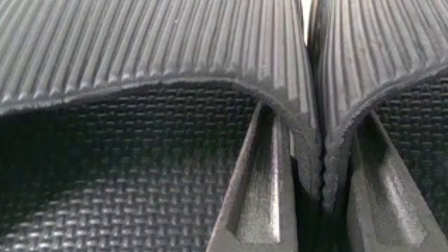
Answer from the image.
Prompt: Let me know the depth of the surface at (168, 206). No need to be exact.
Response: 11 centimeters.

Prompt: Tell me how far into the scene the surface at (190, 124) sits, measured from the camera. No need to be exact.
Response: 12 centimeters.

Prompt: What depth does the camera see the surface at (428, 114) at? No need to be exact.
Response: 11 centimeters.

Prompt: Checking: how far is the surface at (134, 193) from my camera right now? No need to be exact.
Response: 11 centimeters.

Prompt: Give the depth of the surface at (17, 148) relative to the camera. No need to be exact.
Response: 12 centimeters.

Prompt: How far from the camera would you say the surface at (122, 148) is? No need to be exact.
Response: 12 centimeters.

